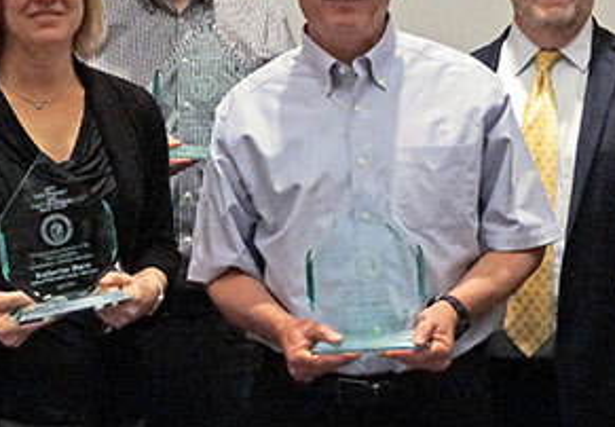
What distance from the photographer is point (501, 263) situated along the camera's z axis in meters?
2.38

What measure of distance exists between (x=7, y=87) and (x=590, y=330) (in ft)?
3.49

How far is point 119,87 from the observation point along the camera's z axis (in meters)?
2.45

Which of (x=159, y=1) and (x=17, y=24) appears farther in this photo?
(x=159, y=1)

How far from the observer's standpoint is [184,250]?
274 centimetres

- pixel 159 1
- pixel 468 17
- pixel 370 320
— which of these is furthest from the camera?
pixel 468 17

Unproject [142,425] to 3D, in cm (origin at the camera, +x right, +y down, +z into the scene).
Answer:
(-26, 33, 248)

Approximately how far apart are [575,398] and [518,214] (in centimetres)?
46

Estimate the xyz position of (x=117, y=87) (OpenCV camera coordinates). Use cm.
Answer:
(-30, -20, 244)

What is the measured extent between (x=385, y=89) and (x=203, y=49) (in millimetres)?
453

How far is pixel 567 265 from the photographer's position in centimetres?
271

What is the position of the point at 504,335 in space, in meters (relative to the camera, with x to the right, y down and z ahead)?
(0.34, 0.21, 2.76)

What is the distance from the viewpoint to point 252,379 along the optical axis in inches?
101

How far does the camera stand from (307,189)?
2.37 meters

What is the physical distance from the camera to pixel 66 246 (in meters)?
2.26

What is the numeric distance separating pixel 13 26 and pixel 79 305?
456mm

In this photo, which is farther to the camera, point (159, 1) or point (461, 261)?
point (159, 1)

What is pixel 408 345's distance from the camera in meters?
2.19

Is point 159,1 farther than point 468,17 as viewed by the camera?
No

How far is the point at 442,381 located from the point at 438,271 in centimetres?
16

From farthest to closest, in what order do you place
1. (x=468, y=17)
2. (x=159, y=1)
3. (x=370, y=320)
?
(x=468, y=17), (x=159, y=1), (x=370, y=320)

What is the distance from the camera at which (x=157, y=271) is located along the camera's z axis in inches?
93.6

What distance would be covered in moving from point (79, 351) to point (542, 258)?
2.50 feet
